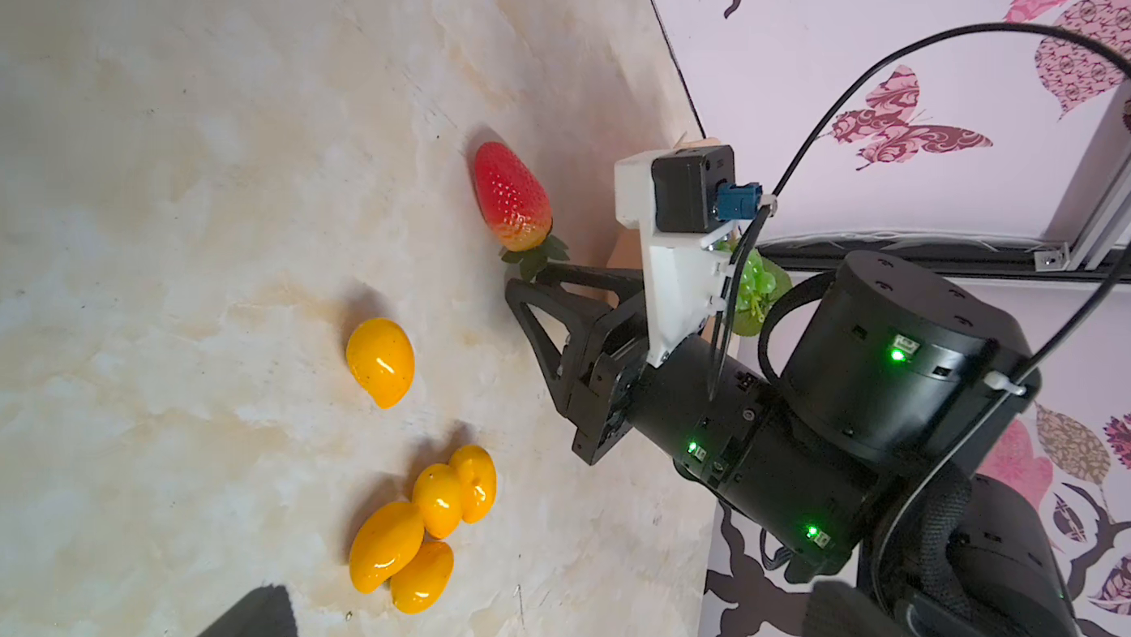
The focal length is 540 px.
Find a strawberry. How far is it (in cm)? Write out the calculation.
Pixel: (512, 197)
Edge pixels: (487, 143), (542, 266)
Size in the image = sqrt((542 - 487)^2 + (266 - 143)^2) = 135 px
Physical size: about 7.8 cm
Distance = focal length * physical size / size in the image = 540 * 7.8 / 135 = 31.2 cm
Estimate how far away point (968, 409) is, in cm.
19.4
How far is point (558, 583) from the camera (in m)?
0.411
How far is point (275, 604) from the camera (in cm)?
9.4
